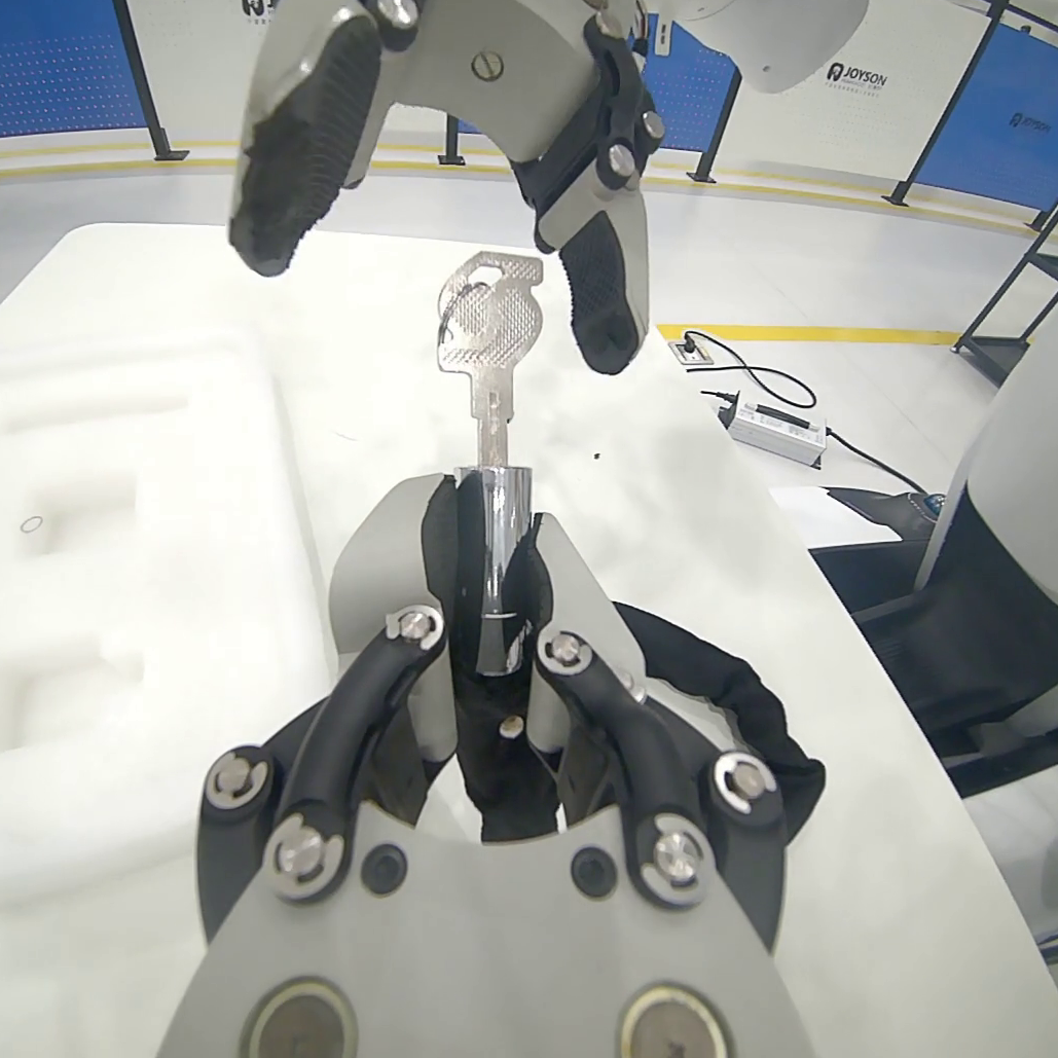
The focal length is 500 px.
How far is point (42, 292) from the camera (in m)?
0.400
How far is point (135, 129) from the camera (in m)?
2.201
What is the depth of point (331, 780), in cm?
6.6
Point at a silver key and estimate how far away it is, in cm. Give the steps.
Pixel: (491, 321)
Edges: (438, 357), (520, 359)
Size in the image = sqrt((520 - 438)^2 + (359 - 357)^2) = 82 px
Actual size: about 2.0 cm
Distance = focal length * actual size / size in the image = 500 * 2.0 / 82 = 12.2 cm
